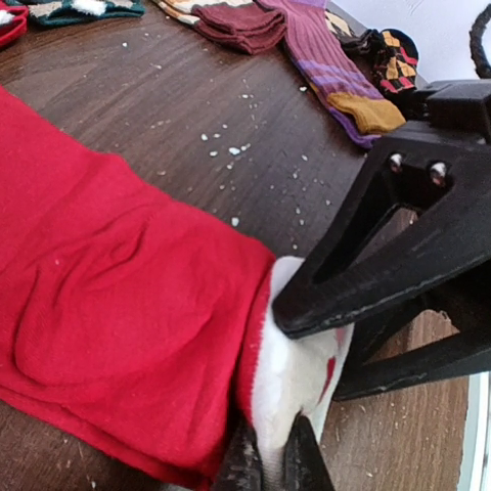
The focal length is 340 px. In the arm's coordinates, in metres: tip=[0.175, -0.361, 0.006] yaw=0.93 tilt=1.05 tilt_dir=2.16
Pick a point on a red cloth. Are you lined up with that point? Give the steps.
Red cloth: pixel (97, 301)
Where the gripper would land if lowered vertically: (255, 431)
Offset right in the image ≈ -0.055 m
Offset up in the image ≈ 0.030 m
Image right, in the arm's axes = (cos(yaw), sin(yaw)) = (cos(0.93), sin(0.93)) = (0.598, 0.802)
Image up, in the arm's axes = (-sin(yaw), cos(yaw)) = (-0.802, 0.598)
Move = offset right × image right + offset up × image up = -0.055 × (0.598, 0.802) + 0.030 × (-0.802, 0.598) = (-0.057, -0.026) m
Target = tip + move = (0.175, -0.361) + (-0.057, -0.026) = (0.118, -0.387) m
Distance to move = √((-0.057)² + (-0.026)²) = 0.063 m
Lined up (within 0.02 m)? 0.063 ≥ 0.02, so no
